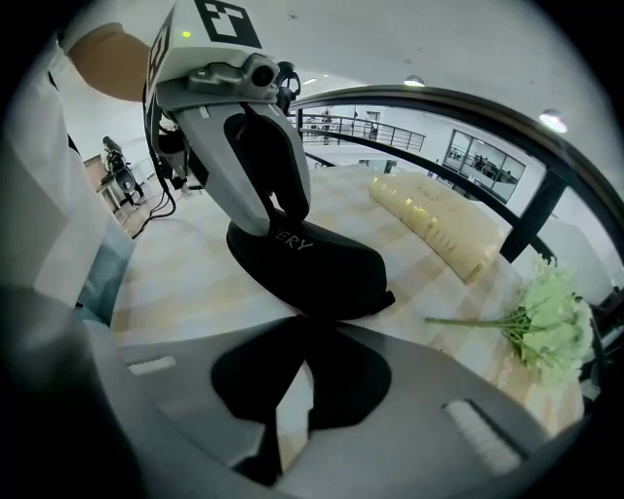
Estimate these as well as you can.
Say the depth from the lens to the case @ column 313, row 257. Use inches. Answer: 3.7 in
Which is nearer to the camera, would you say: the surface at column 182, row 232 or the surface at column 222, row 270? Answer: the surface at column 222, row 270
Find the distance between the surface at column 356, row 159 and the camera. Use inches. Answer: 144.4 in
